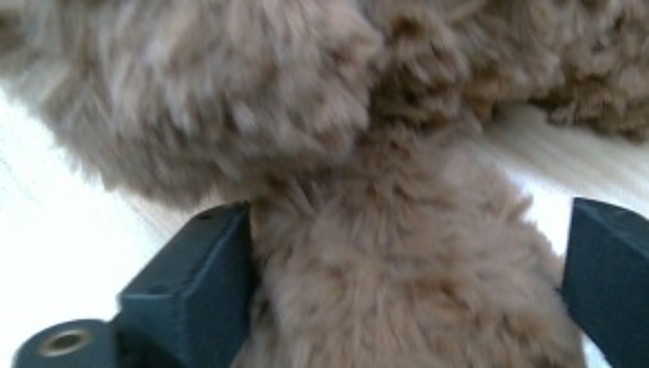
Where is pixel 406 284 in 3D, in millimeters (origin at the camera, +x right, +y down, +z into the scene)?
(15, 18, 83)

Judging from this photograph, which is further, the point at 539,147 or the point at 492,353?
the point at 539,147

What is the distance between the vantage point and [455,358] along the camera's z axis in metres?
0.075

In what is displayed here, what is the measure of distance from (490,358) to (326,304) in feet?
0.094

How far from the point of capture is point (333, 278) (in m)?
0.085

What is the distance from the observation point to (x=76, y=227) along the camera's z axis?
14.3 centimetres

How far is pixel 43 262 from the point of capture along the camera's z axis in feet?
0.453

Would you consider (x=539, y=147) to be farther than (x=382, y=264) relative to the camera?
Yes

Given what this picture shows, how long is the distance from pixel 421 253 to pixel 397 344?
19 millimetres

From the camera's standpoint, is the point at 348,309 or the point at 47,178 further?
the point at 47,178

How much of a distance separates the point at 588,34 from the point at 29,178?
163 mm

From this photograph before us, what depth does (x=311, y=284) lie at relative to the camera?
0.280 feet

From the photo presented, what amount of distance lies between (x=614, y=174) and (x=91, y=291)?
158 mm

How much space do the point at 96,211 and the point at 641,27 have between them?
0.158m

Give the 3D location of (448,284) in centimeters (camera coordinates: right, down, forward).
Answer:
(2.2, 1.8, 8.3)

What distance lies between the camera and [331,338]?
0.078 metres

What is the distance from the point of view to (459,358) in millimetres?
75

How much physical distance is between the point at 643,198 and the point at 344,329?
0.380 ft

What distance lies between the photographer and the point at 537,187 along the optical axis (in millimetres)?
144

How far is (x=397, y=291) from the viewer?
82mm

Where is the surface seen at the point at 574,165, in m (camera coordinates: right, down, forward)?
(0.080, -0.006, 0.148)
